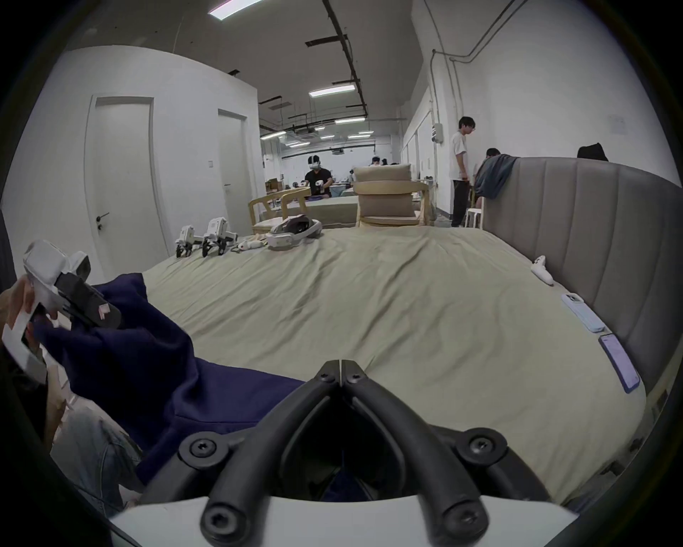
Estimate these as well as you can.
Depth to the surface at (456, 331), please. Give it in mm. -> 313 millimeters
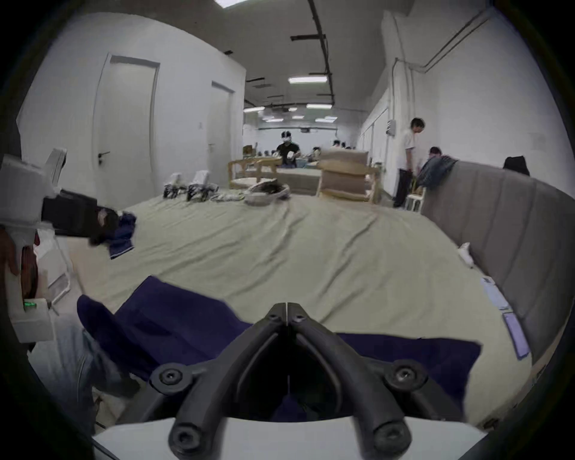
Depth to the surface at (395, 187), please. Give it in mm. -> 3084 millimeters
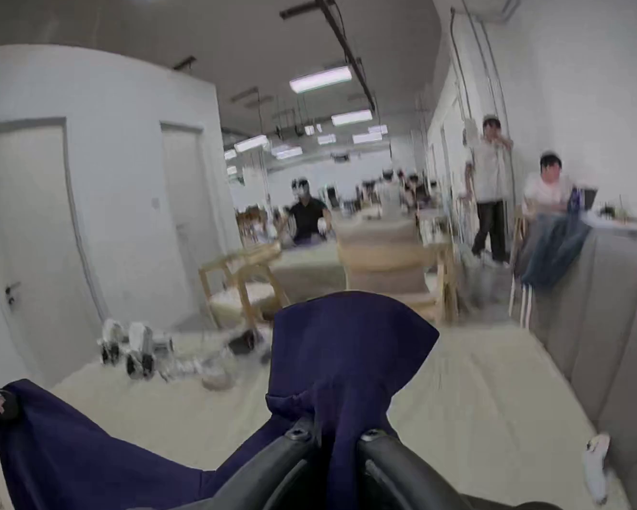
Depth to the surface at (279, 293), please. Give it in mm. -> 1673 millimeters
